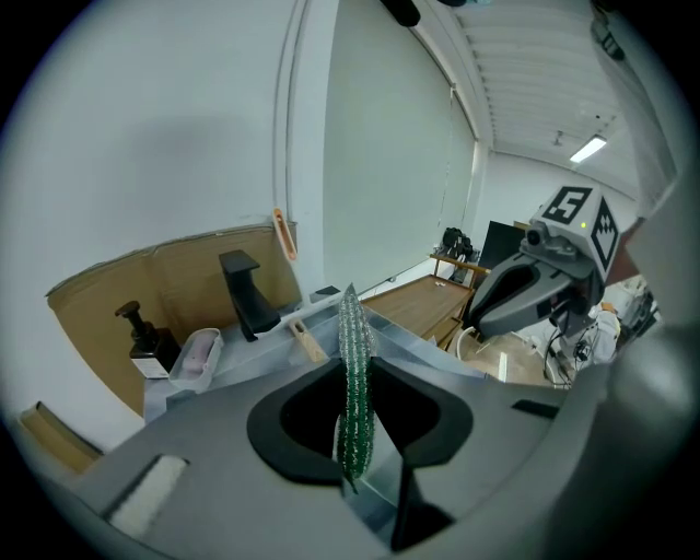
(1) Let me know the depth of the spot at pixel (x=423, y=252). Answer in cm. Reply in plain English.
Solution: Roughly 171.7 centimetres.
(2) Check which of the spot at pixel (x=295, y=268) and the spot at pixel (x=362, y=413) is farther from the camera. Reply in plain English.
Solution: The spot at pixel (x=295, y=268) is deeper.
(3) Let me check the distance from the spot at pixel (x=324, y=290) to the spot at pixel (x=423, y=252). Answer in cm. Reply in plain English.
Solution: Estimated: 154.9 centimetres.
(4) what depth is the spot at pixel (x=295, y=222) at
Answer in cm. Reply in plain English.
Solution: Estimated at 37.3 centimetres.
(5) Compare the spot at pixel (x=219, y=150) with the spot at pixel (x=324, y=290): which one is closer to the camera? Reply in plain English.
Solution: The spot at pixel (x=219, y=150) is in front.
(6) I want to know how far the spot at pixel (x=480, y=231) is from the camera. Answer in cm. Reply in plain English.
Solution: Approximately 271.0 centimetres.
